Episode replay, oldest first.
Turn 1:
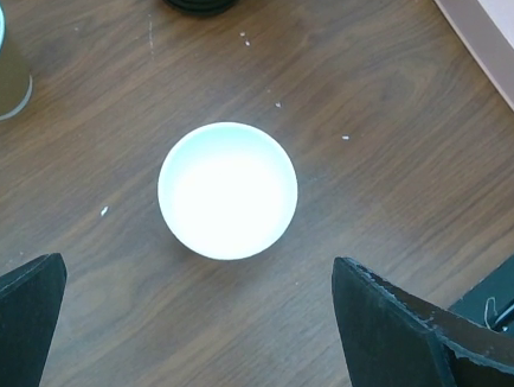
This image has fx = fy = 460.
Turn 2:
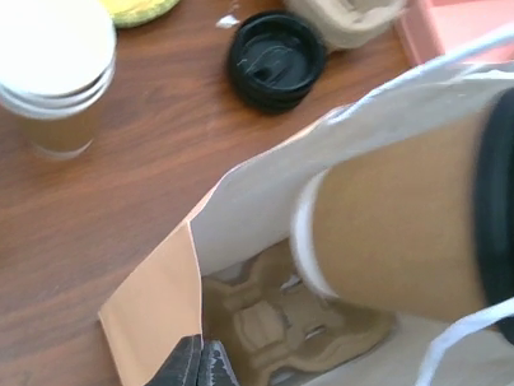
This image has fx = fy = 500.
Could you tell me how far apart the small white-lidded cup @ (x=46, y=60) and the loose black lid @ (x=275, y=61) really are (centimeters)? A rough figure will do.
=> 23 cm
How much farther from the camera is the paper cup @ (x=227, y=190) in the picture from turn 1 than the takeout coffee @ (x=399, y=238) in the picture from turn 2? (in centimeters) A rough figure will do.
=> 13 cm
